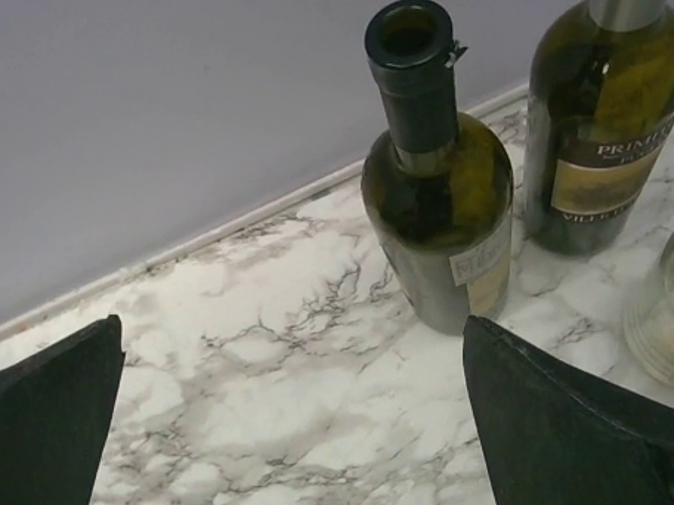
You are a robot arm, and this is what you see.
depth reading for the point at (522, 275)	44.8 centimetres
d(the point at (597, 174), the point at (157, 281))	37.9 centimetres
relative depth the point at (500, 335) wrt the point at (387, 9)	-7.2 centimetres
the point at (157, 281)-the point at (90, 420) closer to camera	the point at (90, 420)
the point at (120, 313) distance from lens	52.6 centimetres
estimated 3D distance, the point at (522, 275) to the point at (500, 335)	34.0 centimetres
